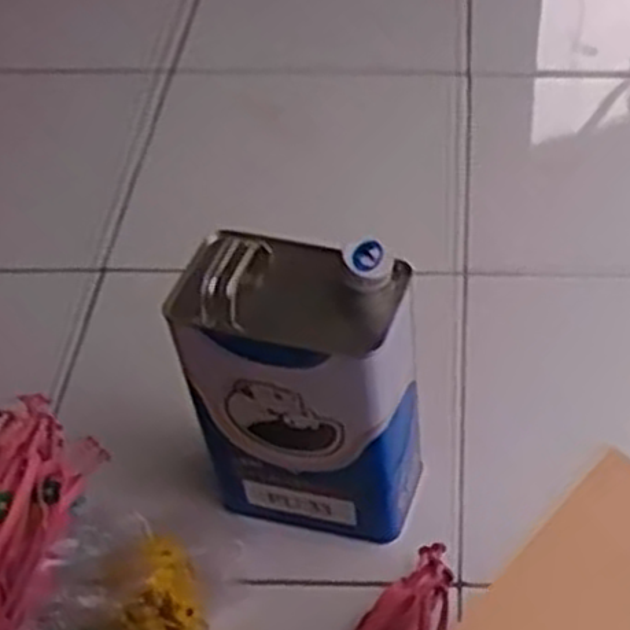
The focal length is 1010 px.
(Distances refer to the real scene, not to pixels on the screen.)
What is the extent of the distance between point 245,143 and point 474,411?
1.543 feet

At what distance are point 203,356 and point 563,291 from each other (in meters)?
0.420

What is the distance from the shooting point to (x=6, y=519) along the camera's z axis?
2.519 ft

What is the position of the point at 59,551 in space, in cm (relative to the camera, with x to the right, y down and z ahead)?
(-18.0, 17.0, 74.3)

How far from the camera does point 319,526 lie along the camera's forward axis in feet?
2.835

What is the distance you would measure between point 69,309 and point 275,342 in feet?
1.540

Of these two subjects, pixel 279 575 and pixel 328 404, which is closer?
pixel 328 404

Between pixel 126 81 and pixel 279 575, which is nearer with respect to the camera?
pixel 279 575

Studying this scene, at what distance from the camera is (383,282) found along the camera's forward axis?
0.740 meters

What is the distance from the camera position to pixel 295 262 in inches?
30.98

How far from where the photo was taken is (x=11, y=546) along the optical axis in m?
0.760

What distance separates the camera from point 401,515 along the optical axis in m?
0.859

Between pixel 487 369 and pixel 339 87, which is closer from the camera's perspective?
pixel 487 369

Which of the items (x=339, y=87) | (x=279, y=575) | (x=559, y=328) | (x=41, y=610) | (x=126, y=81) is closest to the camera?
(x=41, y=610)

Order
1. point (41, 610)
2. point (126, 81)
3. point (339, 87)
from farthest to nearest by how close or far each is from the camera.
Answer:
point (126, 81) > point (339, 87) > point (41, 610)

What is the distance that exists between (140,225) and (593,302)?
529mm

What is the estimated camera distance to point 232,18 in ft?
4.699

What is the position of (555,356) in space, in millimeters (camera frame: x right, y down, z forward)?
(236, 40, 983)

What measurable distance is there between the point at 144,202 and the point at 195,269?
0.497 meters

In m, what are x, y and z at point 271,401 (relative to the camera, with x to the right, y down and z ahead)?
(-0.032, 0.066, 0.772)

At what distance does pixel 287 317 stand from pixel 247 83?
26.24 inches

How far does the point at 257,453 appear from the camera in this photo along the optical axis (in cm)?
82.3

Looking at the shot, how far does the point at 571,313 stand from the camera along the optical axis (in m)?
1.000
